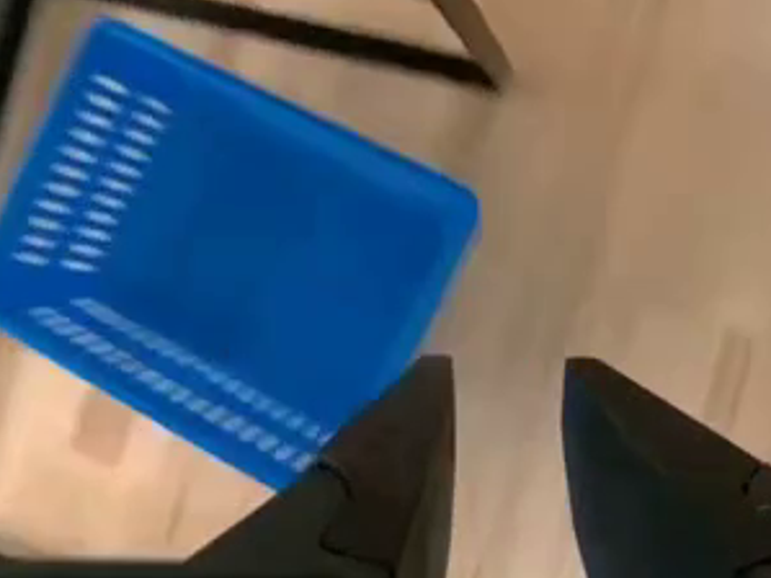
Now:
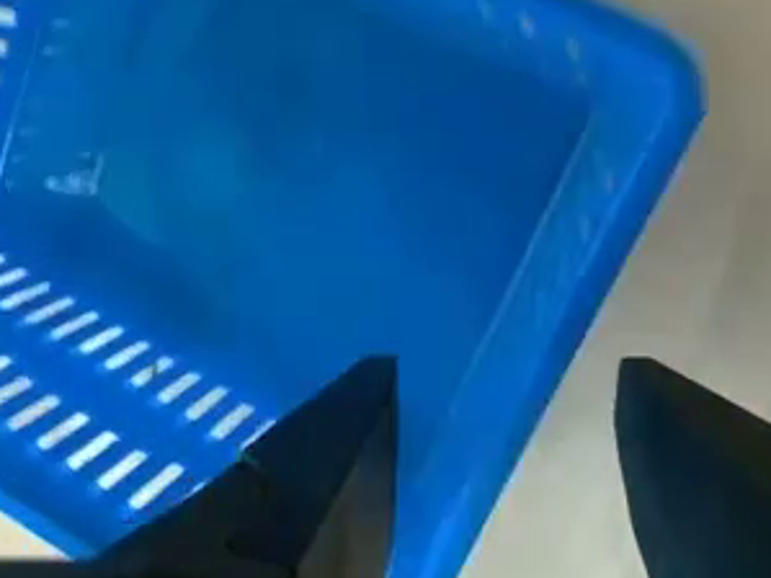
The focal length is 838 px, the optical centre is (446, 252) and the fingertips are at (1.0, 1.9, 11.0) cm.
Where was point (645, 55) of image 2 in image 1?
[452, 195]
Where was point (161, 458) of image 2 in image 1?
[213, 403]
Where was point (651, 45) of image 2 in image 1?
[455, 190]
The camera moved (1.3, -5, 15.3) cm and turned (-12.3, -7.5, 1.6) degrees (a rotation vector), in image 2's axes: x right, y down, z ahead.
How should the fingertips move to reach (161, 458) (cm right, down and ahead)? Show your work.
Same point in image 1: (213, 403)
Lens distortion: small
Without the rotation = (213, 403) rotated by (12.3, 7.5, -1.6) degrees = (332, 224)
Parallax in y = 224 - 458 = -234 px
Pixels from centre = 224 - 252 = -28 px
Depth = (focal length * move down - pixels from centre * move ahead) / parallax = (838 * (-5) - (-28) * 15.3) / (-234) = (-4190 - (-428.4)) / (-234) = -3761.6 / (-234) = 16.1 cm
Right of the camera = (x - centre x) * depth / focal length = (161 - 446) * 16.1 / 838 = -5.5 cm
Down from the camera = (y - centre y) * depth / focal length = (458 - 252) * 16.1 / 838 = 4.0 cm
Offset = (right, down, depth) - fingertips = (-5.5, 4.0, 16.1) - (1.0, 1.9, 11.0) = (-6.5, 2.1, 5.1) cm
Would closing now pinch that exact spot? no
